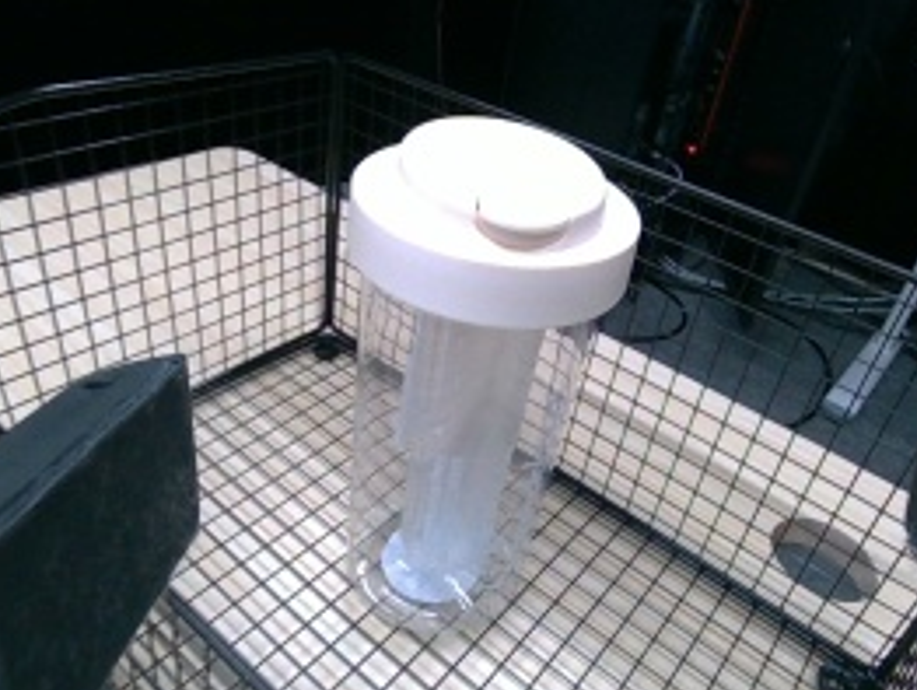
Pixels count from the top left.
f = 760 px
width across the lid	79 millimeters
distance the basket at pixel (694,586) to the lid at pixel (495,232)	216 millimeters
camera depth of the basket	330 millimeters
